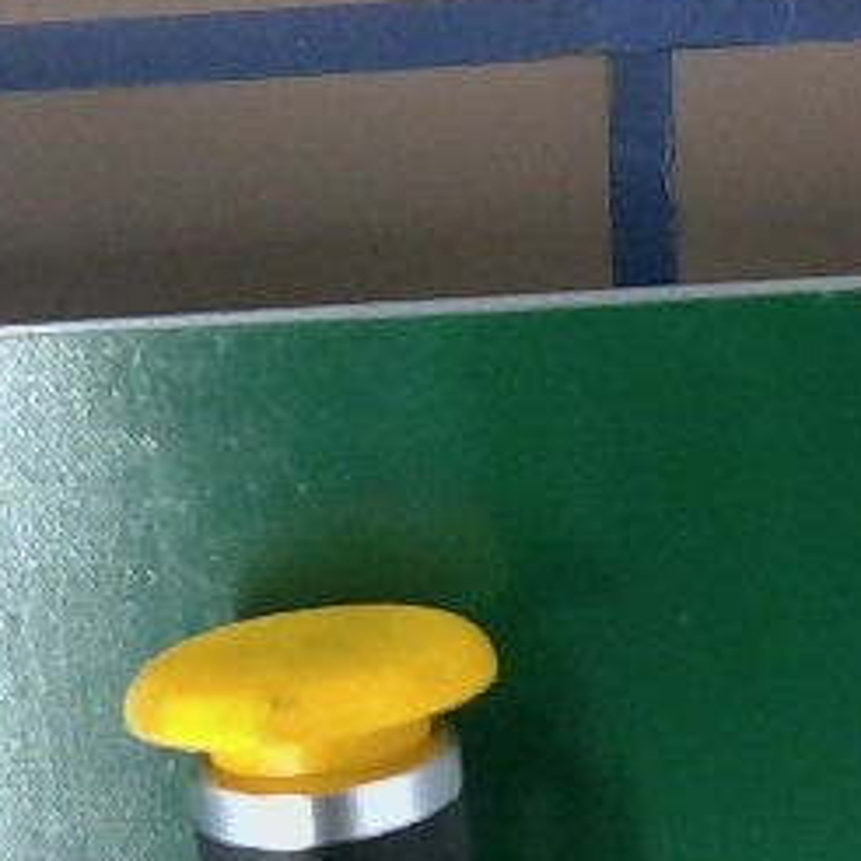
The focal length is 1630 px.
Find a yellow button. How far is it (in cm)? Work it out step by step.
Pixel: (313, 698)
Opposite edges: (127, 700), (470, 700)
Size in the image = 470 - 127 = 343 px
Physical size ≈ 3.7 cm
Depth = focal length × physical size / size in the image = 1630 × 3.7 / 343 = 17.6 cm
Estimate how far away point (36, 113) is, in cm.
25.0
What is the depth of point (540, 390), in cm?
18.6
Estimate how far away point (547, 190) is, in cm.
24.9
